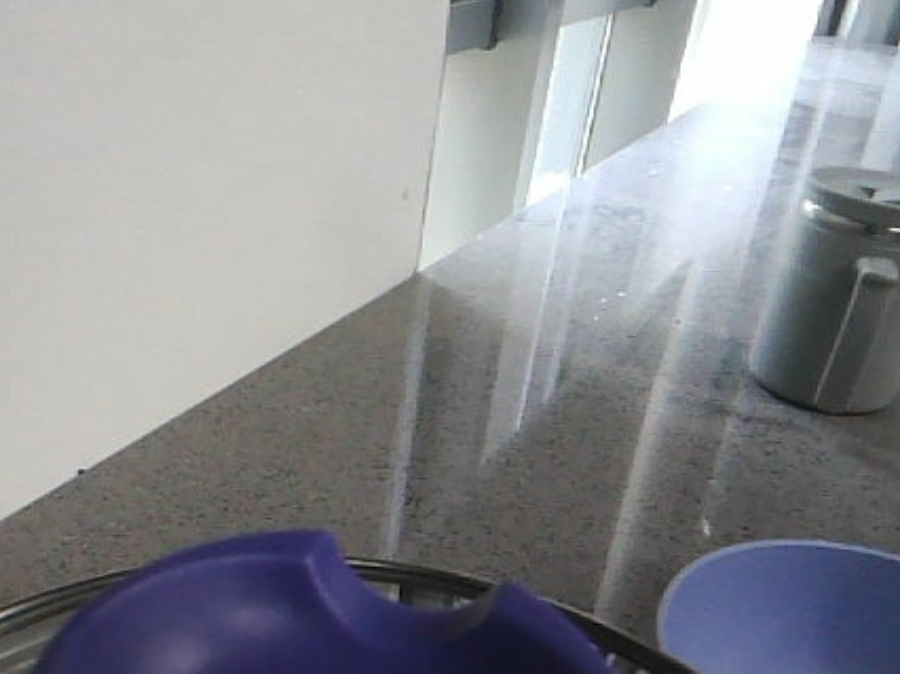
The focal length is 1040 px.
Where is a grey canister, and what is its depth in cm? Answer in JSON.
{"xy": [873, 235], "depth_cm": 55.5}
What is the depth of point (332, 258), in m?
0.619
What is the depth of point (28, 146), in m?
0.382
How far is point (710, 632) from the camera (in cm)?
36.2
